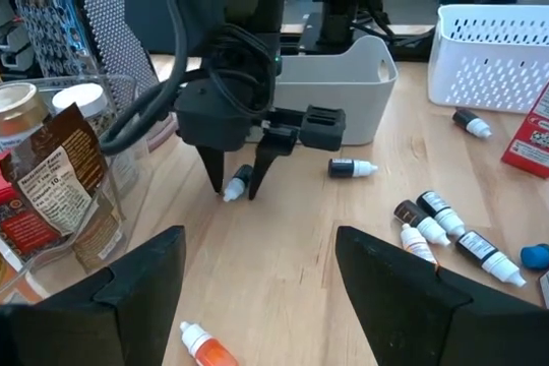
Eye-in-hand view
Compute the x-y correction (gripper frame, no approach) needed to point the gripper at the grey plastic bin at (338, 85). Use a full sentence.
It's 0.088 m to the right and 0.038 m up in the gripper's frame.
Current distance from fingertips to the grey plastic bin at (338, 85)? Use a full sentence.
Measured at the fingertips, my distance to the grey plastic bin at (338, 85) is 0.247 m.
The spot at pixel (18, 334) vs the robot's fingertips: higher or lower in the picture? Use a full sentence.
In the picture, the spot at pixel (18, 334) appears lower than the robot's fingertips.
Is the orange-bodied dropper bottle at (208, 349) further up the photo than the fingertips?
No.
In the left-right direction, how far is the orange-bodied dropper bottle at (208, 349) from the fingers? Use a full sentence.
To be in line with the orange-bodied dropper bottle at (208, 349), the fingertips should slide 0.026 m to the left.
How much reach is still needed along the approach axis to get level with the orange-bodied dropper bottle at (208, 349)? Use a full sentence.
The remaining forward travel before the fingers are even with the orange-bodied dropper bottle at (208, 349) is 0.065 m.
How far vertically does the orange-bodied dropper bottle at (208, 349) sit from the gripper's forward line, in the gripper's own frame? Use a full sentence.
In the wrist camera image, the vertical offset of the orange-bodied dropper bottle at (208, 349) from the gripper's pointing line is 0.114 m down.
